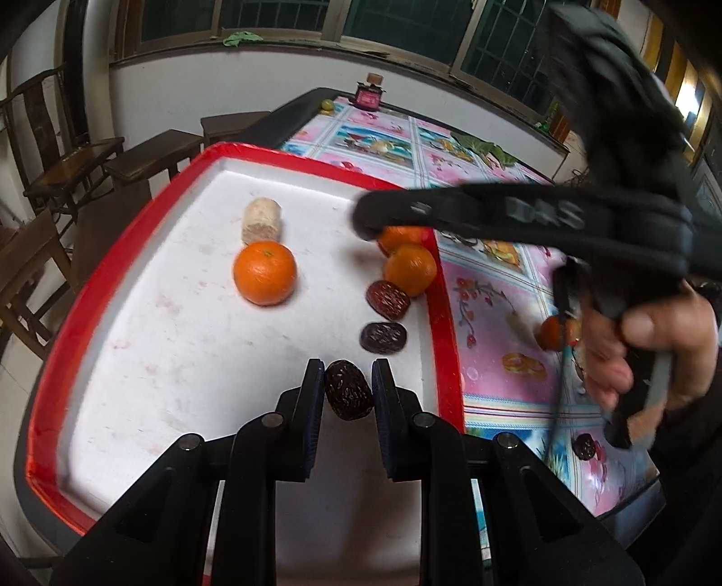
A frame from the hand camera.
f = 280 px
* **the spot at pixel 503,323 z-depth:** 214 mm
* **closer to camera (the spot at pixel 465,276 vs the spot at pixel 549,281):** the spot at pixel 465,276
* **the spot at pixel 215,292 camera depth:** 157 mm
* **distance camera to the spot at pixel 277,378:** 137 mm
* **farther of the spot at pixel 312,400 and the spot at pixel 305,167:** the spot at pixel 305,167
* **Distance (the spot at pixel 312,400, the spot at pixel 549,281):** 331 mm
